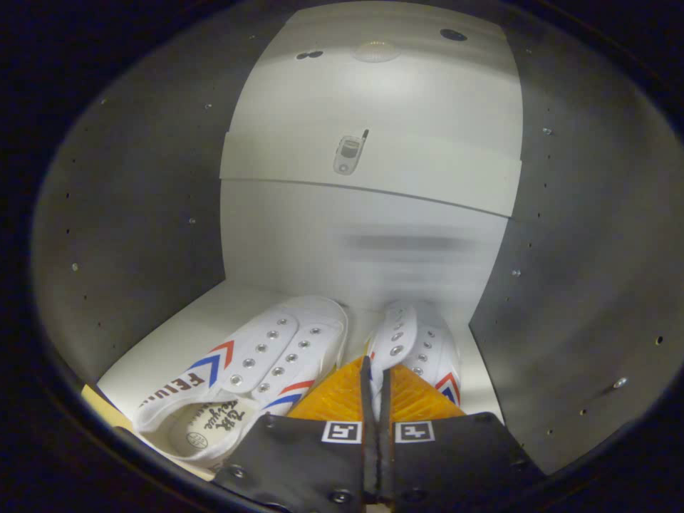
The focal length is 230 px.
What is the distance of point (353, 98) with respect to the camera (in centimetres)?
19.0

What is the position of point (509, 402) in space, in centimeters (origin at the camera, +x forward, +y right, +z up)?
(10.9, 12.4, -13.2)

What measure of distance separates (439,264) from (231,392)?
0.23m

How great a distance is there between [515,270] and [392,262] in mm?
127

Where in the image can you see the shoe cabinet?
[130, 214]

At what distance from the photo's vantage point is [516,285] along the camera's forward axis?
0.520ft

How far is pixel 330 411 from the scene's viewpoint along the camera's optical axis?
8.0cm

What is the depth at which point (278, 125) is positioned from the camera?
0.22m

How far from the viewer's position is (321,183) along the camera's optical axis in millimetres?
231

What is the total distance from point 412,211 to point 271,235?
0.529 ft

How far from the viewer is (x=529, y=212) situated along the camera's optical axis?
152 millimetres

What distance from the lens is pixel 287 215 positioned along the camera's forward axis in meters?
0.25

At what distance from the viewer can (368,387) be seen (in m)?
0.10

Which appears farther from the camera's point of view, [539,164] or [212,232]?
[212,232]

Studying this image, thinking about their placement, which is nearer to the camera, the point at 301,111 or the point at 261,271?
the point at 301,111

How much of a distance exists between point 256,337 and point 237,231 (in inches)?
6.62

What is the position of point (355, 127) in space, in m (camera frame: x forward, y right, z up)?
(0.202, 0.008, 0.148)

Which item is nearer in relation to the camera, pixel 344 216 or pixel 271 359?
pixel 271 359
